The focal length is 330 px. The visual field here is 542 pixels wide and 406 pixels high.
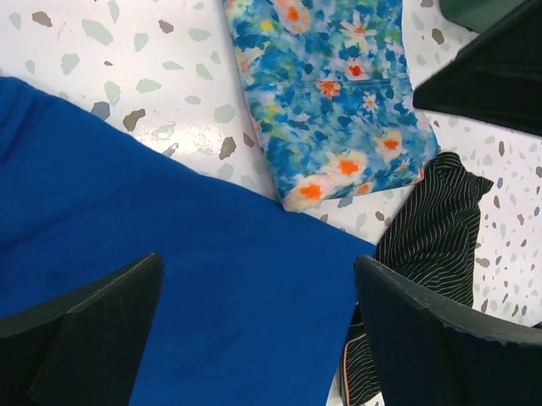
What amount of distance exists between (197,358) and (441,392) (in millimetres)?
216

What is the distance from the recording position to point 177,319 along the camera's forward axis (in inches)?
9.69

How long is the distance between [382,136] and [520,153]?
0.296 metres

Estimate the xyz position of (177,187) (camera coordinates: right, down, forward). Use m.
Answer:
(-0.074, -0.014, 0.246)

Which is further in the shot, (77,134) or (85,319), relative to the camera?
(77,134)

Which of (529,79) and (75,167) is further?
(75,167)

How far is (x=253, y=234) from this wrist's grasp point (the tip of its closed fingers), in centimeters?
12.3

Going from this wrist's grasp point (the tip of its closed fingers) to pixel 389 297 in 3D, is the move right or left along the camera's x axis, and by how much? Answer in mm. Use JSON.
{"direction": "right", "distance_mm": 44}

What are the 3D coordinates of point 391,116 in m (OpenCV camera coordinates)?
(0.108, -0.084, 0.308)

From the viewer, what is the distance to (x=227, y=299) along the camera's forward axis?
0.261 metres

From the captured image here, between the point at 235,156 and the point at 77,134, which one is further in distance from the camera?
the point at 235,156

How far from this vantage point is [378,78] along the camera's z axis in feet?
1.025

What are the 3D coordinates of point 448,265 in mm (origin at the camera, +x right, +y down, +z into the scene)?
(172, 60, 329)

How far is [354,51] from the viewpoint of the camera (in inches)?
11.82

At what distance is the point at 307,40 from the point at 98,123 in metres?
0.176

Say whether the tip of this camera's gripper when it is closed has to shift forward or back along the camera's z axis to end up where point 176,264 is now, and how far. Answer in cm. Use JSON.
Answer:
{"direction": "forward", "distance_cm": 9.8}

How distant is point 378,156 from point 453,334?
0.230 meters

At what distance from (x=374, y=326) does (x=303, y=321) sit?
17.3cm

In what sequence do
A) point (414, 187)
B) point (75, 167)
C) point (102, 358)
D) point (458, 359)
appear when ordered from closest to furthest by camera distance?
point (458, 359), point (102, 358), point (75, 167), point (414, 187)

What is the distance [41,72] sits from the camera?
215mm

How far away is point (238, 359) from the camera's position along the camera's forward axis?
26.1 cm

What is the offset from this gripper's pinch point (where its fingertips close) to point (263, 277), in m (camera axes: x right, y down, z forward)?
(-0.002, 0.035, 0.125)

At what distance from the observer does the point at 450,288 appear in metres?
0.326

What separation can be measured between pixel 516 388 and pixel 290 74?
9.78 inches

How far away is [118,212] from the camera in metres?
0.229

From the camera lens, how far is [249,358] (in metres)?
0.265

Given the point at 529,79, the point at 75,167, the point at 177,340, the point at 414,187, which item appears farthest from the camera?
the point at 414,187
